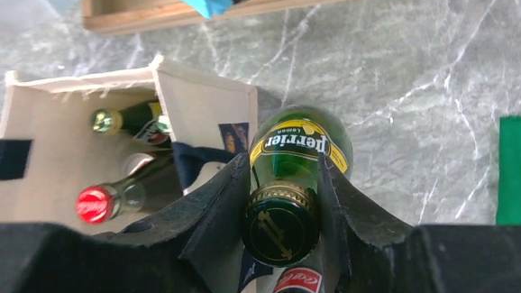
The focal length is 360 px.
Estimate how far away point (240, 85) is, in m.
0.48
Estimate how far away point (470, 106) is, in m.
0.48
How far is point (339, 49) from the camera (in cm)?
50.8
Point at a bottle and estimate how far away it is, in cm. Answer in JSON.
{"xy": [150, 188], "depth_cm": 30.1}
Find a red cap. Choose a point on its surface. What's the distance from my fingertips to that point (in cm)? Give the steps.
Where the fingertips would meet: pixel (282, 162), depth ≈ 14.9 cm
Red cap: pixel (95, 204), depth ≈ 25.0 cm
Forward = object depth - fingertip depth = 25.0 - 14.9 = 10.1 cm
Right of the fingertips ≈ -13.7 cm
Down from the fingertips ≈ 4.2 cm
Total distance = √(forward² + right² + down²) = √(10.1² + (-13.7)² + 4.2²) = 17.5 cm
